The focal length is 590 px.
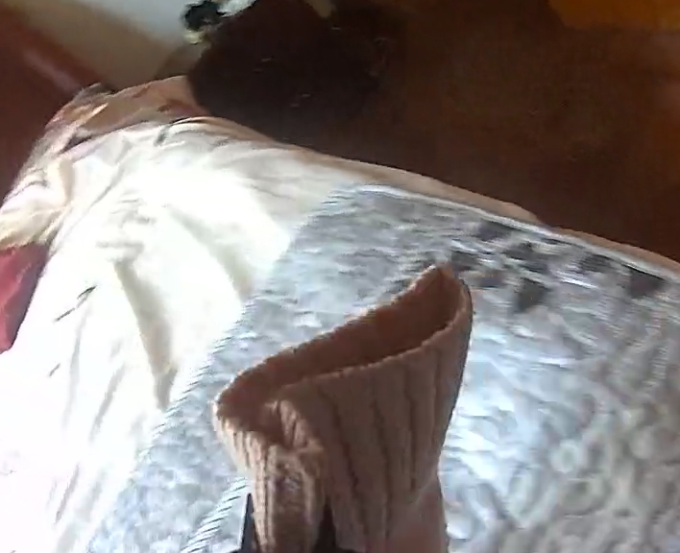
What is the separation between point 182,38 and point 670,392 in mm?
1813

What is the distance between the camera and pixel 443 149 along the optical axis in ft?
4.502

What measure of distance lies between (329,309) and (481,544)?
222 mm

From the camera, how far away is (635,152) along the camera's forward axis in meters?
0.995

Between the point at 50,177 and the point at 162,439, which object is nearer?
the point at 162,439

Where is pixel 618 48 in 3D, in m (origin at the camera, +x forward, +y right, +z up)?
(1.167, 0.630, 0.534)

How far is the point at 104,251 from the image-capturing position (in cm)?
90.4

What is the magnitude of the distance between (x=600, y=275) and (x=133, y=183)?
888 mm

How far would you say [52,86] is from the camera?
1.457m

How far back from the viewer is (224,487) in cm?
40.7

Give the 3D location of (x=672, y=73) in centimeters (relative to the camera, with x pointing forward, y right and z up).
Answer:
(102.9, 68.3, 44.0)

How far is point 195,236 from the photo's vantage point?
70.6cm

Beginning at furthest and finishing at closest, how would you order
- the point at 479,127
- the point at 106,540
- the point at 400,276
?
the point at 479,127 → the point at 106,540 → the point at 400,276

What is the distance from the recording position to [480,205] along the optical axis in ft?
1.426

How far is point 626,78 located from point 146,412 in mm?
1128

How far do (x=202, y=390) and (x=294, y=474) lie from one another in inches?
16.71

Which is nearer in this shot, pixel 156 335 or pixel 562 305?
pixel 562 305

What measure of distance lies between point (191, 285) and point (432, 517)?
0.540 m

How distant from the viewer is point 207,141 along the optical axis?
879 millimetres

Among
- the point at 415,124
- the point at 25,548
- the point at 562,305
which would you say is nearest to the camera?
the point at 562,305

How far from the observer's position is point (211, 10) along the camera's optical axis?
1.501 metres

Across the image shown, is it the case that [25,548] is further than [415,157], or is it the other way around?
[415,157]

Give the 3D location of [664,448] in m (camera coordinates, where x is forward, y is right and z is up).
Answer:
(0.230, 0.148, -0.071)
